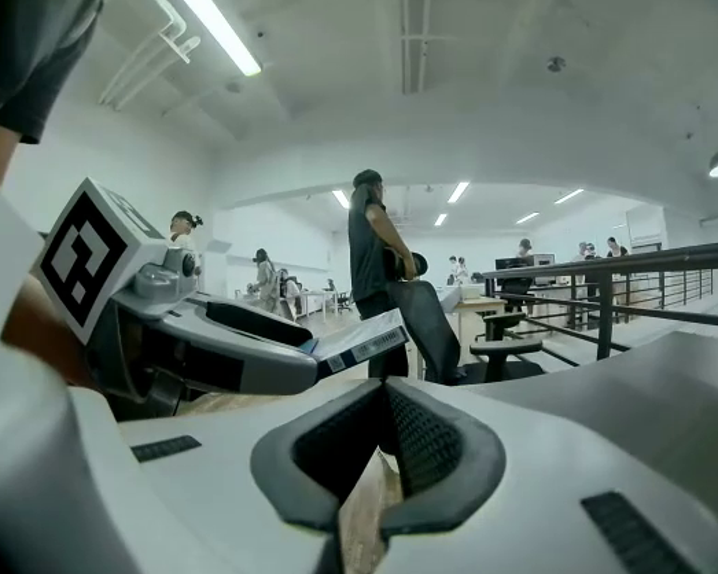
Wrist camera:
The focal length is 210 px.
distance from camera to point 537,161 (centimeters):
189.9
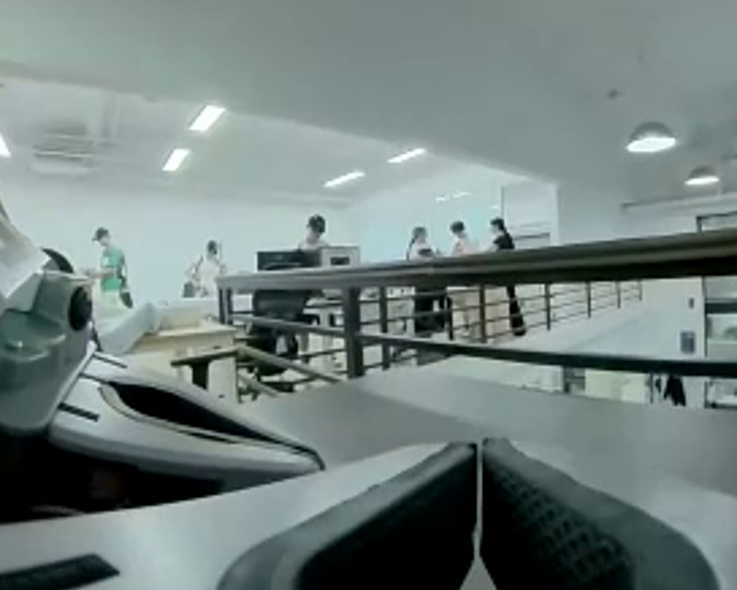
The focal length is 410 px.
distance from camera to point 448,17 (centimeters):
325.8
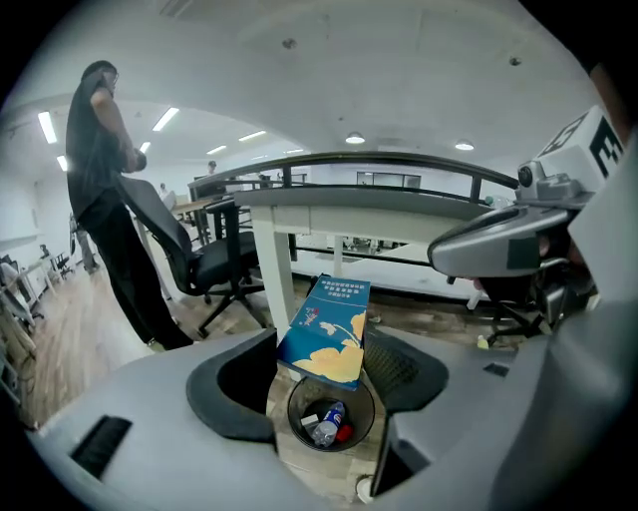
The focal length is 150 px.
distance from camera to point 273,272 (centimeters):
30.2
